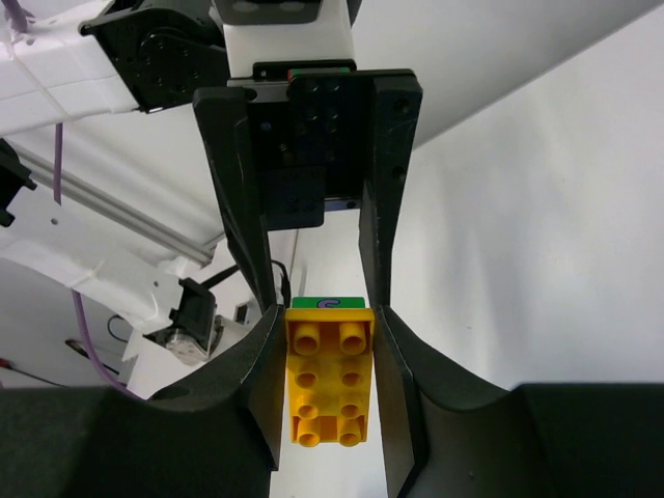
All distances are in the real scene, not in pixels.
est. distance point (645, 225) to point (319, 32): 29.2 cm
point (319, 32)-to-point (360, 19) depth gap: 34.3 cm
depth reading for point (351, 293): 52.1 cm
point (176, 198) distance from lens: 84.7 cm
closer to camera (point (418, 231) vs point (346, 17)): Point (346, 17)
